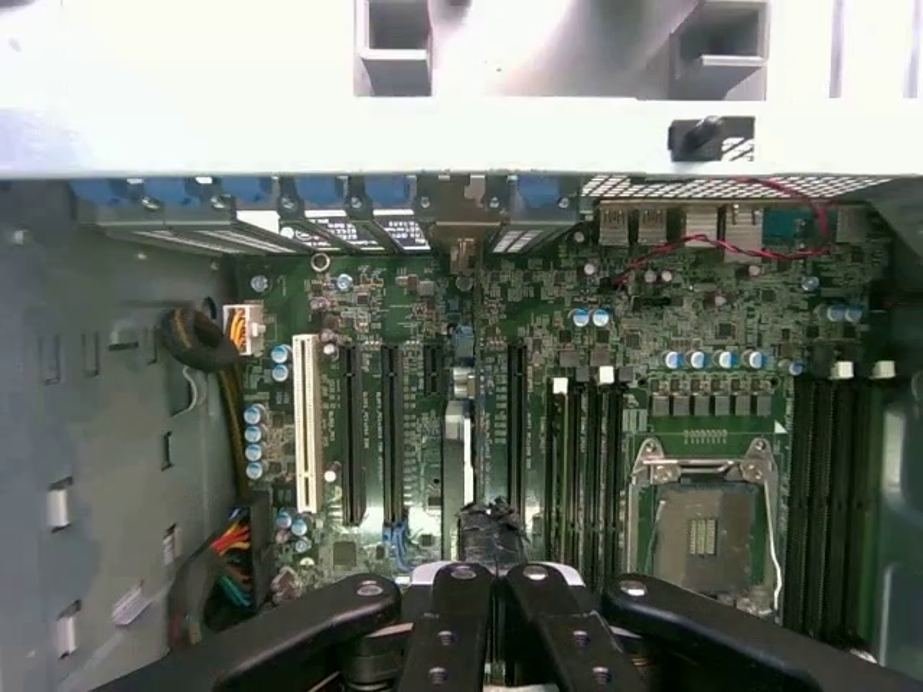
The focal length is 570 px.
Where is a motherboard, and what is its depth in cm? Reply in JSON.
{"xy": [616, 417], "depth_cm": 28.1}
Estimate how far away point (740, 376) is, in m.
0.281
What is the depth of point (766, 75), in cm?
28.9
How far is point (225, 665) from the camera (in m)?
0.078
